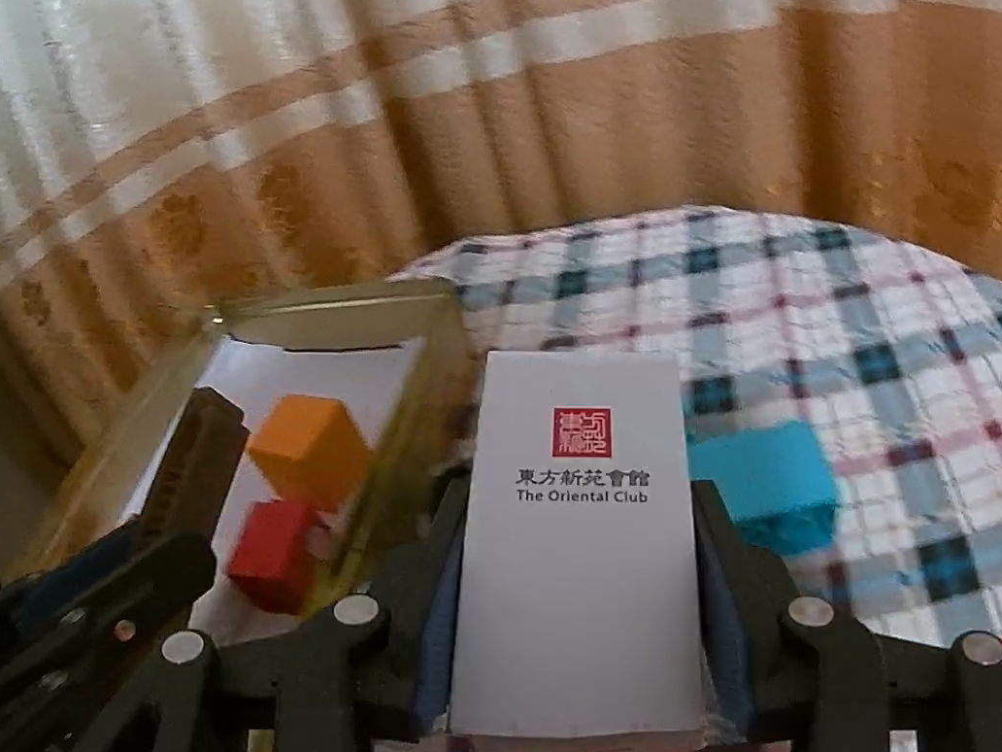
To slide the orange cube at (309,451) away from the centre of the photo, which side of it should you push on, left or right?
right
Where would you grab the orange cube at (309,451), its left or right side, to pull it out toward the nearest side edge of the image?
left
